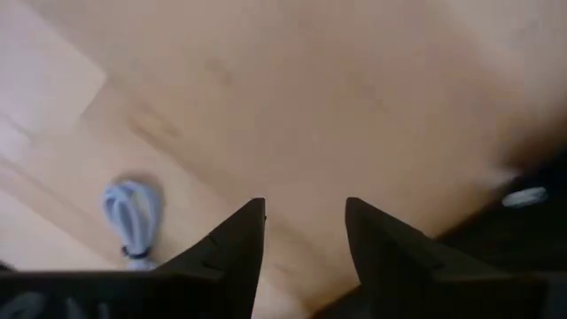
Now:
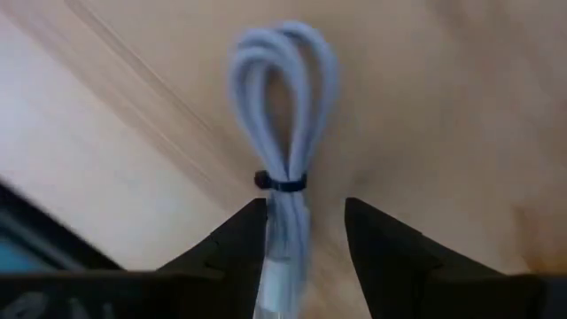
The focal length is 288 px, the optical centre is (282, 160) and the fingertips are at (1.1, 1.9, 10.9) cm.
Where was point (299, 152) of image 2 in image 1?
[140, 242]
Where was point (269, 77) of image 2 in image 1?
[121, 207]
